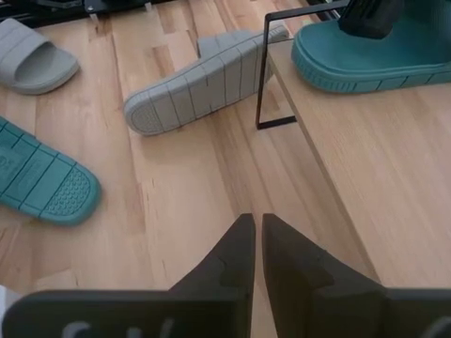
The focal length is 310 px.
1. how do i move the hand so it points straight at the teal slide near 404,52, left/right and up/down
Report lengths in inches. Format: JSON Count right and down as positive.
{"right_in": 5.9, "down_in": -2.4}
2. Robot self-check: advance 3.9 inches in gripper direction; still short of the teal slide near 404,52? Format: JSON
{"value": true}
